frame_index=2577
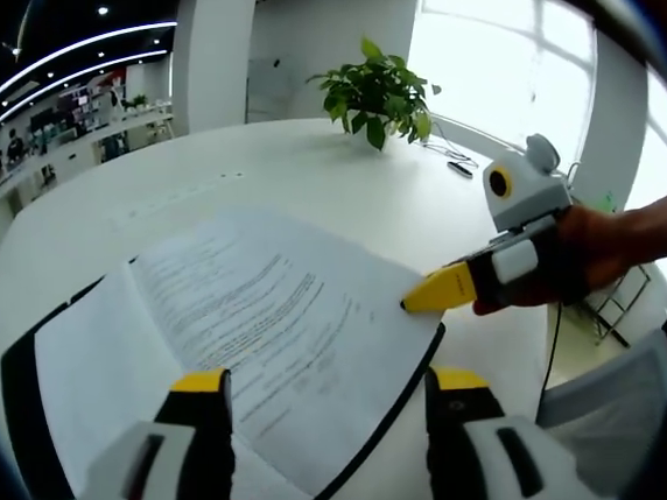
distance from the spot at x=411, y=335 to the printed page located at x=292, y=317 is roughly 105 mm
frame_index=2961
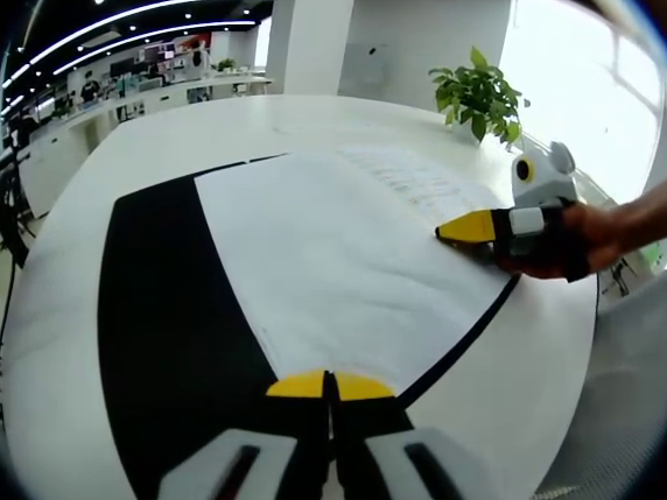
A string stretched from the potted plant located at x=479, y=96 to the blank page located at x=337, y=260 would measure 866 mm.
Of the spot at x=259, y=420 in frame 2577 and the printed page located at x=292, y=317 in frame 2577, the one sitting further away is the printed page located at x=292, y=317 in frame 2577.
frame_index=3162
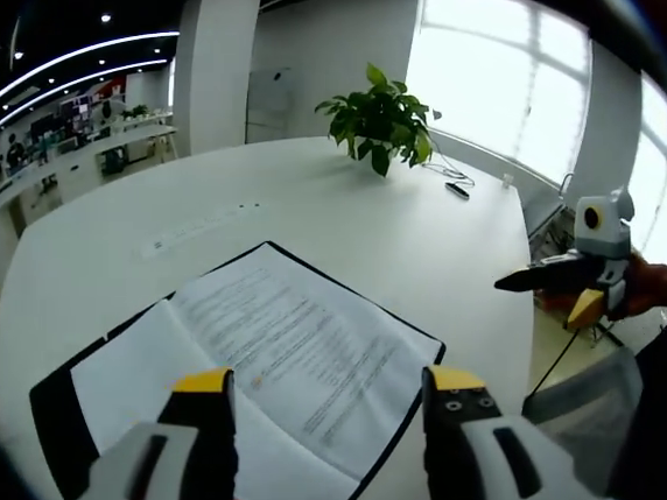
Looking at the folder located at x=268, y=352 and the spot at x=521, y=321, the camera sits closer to the folder located at x=268, y=352.
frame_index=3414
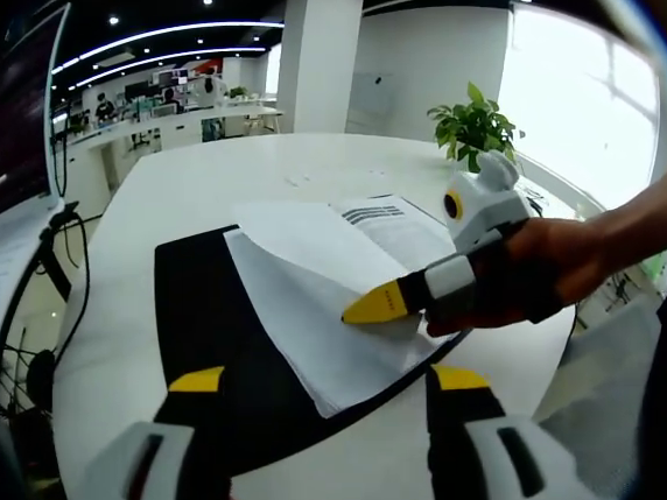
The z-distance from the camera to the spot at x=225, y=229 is 355 mm.
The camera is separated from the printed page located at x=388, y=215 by 433 mm.
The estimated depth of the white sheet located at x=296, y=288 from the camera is 272 mm.
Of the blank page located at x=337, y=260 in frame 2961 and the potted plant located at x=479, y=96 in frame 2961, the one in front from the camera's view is the blank page.
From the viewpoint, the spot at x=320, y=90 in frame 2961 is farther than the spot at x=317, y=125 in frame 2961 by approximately 2016 mm.
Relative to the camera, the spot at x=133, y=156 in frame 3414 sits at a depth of 3181 mm.
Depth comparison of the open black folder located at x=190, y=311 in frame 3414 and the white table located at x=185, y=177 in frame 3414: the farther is the white table.
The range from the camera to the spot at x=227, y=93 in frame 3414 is 4419 mm.
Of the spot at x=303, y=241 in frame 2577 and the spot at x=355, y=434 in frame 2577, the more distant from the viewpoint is the spot at x=303, y=241 in frame 2577.
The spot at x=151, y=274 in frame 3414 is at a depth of 256 mm.
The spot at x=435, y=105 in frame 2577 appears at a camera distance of 1865 mm.
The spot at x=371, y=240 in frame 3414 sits 357 mm from the camera.
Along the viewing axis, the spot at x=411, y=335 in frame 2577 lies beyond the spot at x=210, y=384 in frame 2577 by 121 mm.
